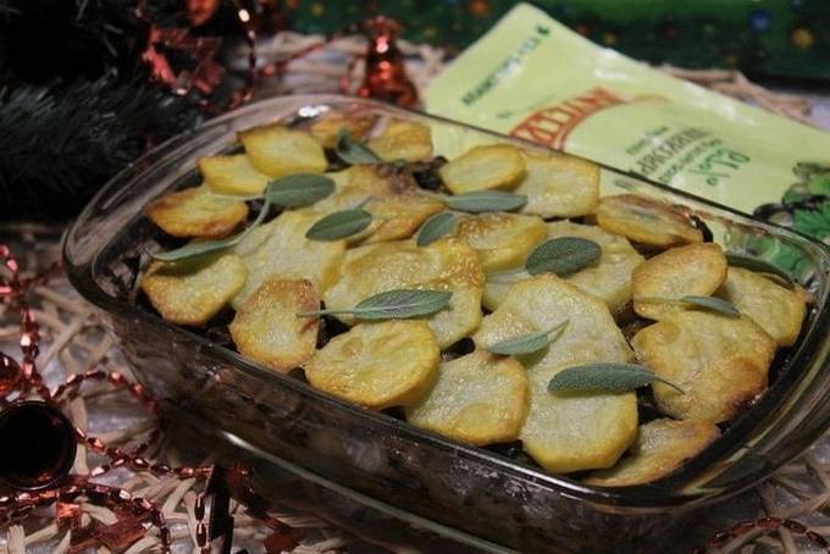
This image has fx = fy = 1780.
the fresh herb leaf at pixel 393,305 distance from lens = 66cm
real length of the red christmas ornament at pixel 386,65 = 4cm
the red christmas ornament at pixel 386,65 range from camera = 91cm
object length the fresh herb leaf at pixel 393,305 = 6cm
